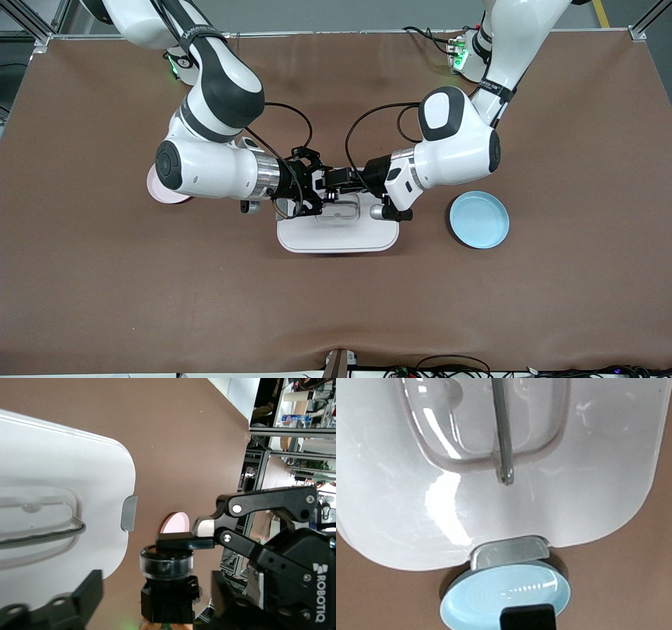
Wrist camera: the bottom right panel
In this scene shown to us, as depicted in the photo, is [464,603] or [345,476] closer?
[345,476]

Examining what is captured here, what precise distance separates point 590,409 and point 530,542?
12.6cm

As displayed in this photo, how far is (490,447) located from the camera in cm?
31.9

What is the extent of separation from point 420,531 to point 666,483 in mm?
349

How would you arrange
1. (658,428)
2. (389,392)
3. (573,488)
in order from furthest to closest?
1. (573,488)
2. (658,428)
3. (389,392)

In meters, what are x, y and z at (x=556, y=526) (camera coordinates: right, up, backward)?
(0.041, -0.018, -0.379)

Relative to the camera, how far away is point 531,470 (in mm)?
336

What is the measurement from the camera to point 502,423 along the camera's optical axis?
0.955ft

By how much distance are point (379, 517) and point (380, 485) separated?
29mm

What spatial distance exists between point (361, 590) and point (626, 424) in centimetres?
45.6

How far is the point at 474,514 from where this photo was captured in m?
0.36

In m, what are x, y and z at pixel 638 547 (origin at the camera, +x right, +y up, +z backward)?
(0.192, -0.062, -0.675)

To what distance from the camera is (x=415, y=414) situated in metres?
0.29

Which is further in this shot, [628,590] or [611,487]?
[628,590]

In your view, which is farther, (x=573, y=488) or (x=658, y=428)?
(x=573, y=488)

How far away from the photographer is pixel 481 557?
0.39 metres

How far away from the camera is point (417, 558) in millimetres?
383

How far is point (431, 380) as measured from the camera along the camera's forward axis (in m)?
0.28

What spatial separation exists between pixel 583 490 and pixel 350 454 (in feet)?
0.53

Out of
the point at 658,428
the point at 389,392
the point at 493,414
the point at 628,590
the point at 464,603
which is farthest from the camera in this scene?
the point at 628,590

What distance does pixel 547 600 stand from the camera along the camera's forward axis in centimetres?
70.9

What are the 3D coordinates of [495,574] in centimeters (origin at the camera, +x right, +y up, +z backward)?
(-1.0, -9.3, -65.2)

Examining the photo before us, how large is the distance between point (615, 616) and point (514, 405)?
1.933 ft
